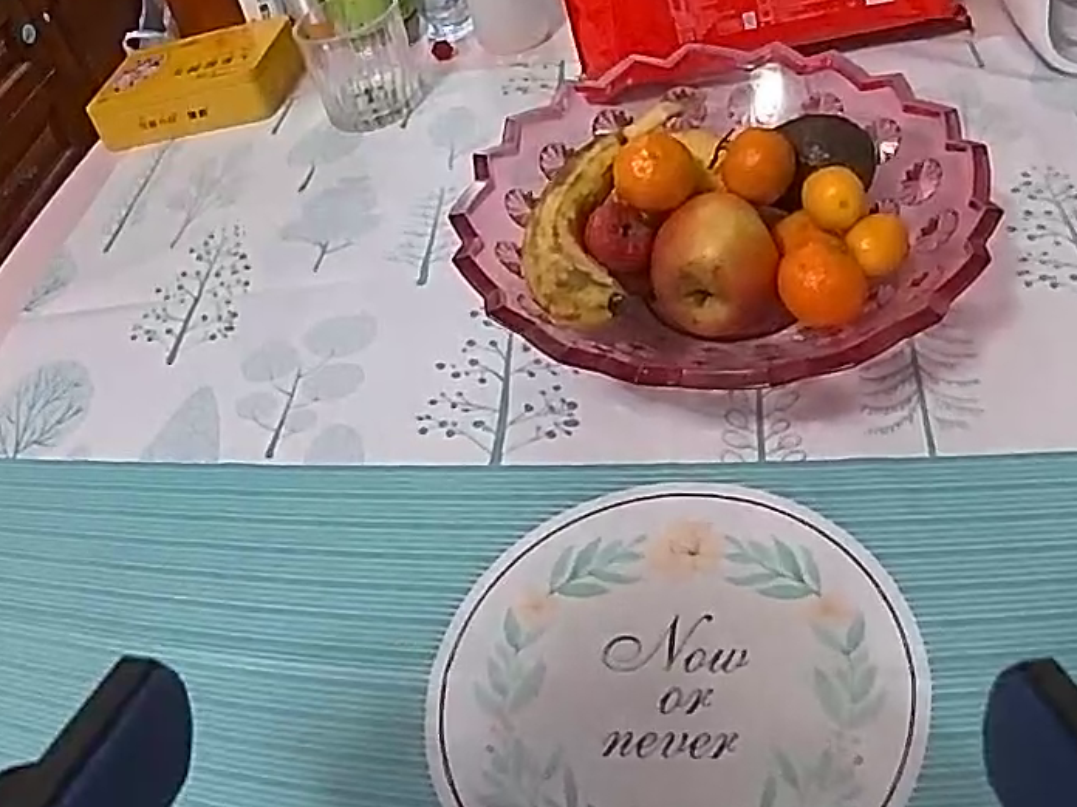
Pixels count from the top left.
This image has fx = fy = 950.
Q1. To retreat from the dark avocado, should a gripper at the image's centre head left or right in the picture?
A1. Left.

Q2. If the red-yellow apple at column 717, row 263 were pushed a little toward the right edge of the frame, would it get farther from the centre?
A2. Yes.

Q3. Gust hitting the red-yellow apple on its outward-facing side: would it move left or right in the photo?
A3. Left.

